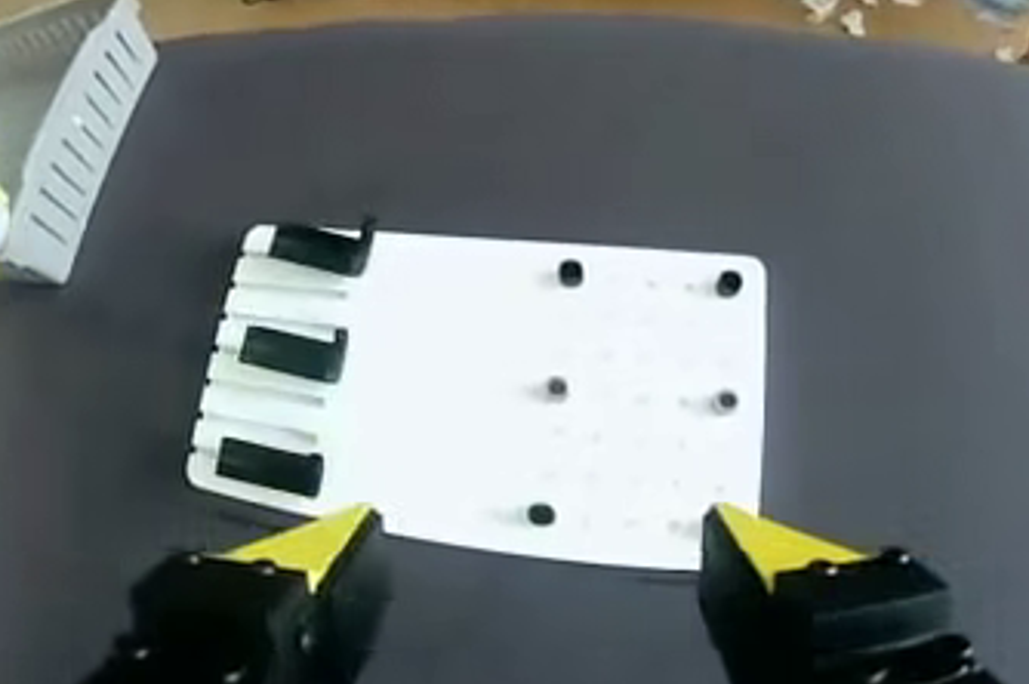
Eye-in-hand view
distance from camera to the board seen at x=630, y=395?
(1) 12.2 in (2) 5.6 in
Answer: (1)
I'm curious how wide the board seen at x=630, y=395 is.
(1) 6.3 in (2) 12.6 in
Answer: (1)
